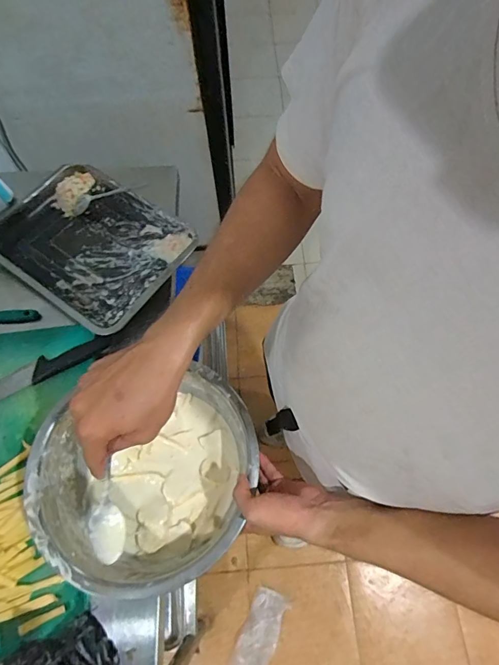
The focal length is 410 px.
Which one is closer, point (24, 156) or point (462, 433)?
point (462, 433)

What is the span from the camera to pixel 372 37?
213 mm

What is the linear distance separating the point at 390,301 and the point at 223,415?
1.391 feet

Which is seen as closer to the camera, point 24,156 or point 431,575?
point 431,575

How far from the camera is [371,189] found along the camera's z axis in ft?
0.73

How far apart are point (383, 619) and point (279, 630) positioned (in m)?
0.31

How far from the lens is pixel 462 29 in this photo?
0.17 metres

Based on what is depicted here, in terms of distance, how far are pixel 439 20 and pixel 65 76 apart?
1.00m

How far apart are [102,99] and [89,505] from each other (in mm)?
940

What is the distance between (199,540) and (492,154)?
21.59 inches

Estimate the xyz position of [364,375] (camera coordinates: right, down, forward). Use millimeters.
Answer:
(84, 30, 292)

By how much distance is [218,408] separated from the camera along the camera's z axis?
62.1cm

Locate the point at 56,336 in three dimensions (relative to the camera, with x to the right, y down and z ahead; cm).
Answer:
(-31.6, 0.4, 68.7)

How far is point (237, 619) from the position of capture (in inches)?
46.80

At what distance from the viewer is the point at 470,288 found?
0.619ft

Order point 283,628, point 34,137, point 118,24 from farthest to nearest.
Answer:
1. point 283,628
2. point 34,137
3. point 118,24

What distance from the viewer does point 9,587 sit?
54.4 centimetres

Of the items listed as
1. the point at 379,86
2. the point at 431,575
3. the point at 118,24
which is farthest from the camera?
the point at 118,24

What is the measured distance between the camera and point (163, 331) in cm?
37.5

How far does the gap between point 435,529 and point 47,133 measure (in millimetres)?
1207

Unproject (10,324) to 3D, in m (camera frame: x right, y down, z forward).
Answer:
(-0.405, -0.015, 0.715)

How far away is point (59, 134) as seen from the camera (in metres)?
1.08

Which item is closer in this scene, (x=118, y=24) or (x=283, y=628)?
(x=118, y=24)
